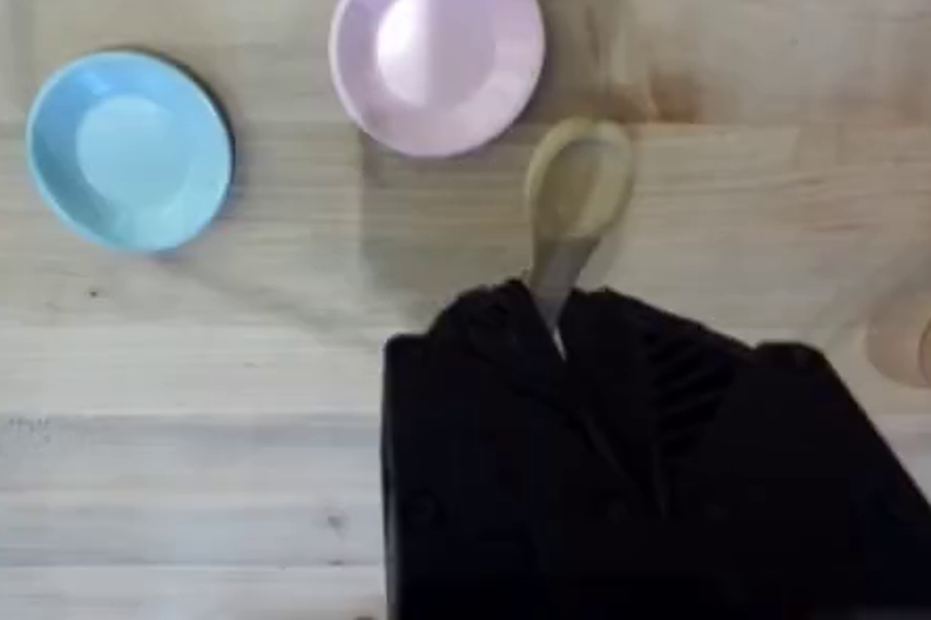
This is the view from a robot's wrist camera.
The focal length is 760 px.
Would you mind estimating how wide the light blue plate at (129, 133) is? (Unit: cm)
about 7.9 centimetres
